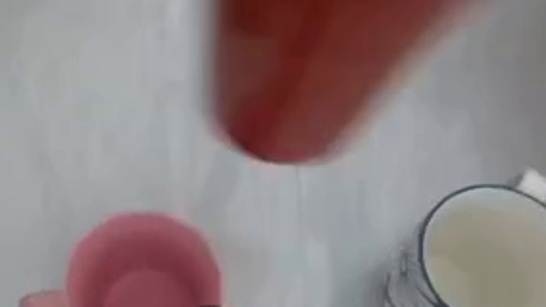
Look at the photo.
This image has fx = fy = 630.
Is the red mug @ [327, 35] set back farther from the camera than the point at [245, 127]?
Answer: no
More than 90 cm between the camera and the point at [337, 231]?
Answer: no
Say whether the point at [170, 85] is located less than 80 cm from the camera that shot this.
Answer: yes
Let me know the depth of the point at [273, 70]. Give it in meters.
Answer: 0.236
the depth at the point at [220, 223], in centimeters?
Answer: 45.3
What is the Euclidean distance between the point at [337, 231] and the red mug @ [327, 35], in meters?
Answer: 0.268
